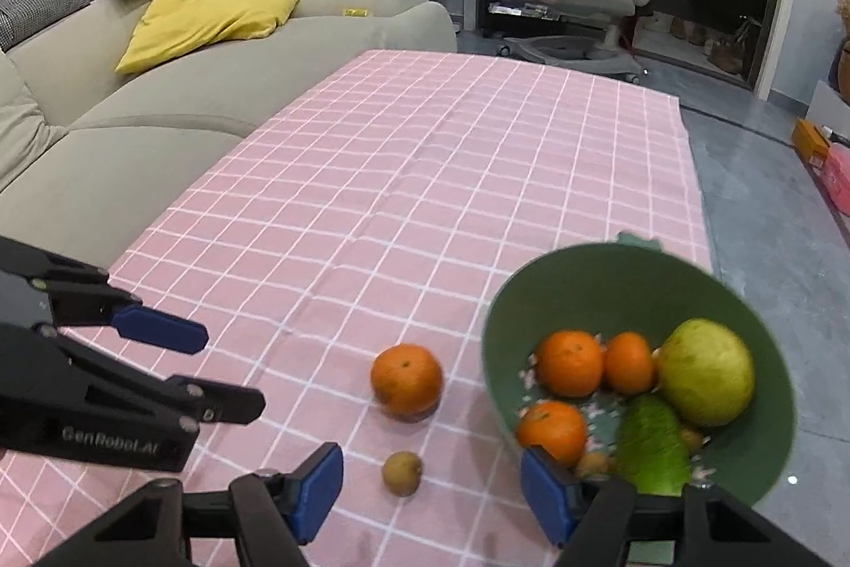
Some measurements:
the depth at the beige sofa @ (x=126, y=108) in cm?
About 71.8 cm

Which is at a greater distance from the camera, the yellow-green guava or the green bowl?
The green bowl

The cucumber and the pink checked cloth: which of them is farther from the lens?
The pink checked cloth

Planning a pinch grasp: is the small brown fruit narrower than the 1 cm finger gap? Yes or no?
No

What's the depth to the yellow cushion in cm?
About 87.7 cm

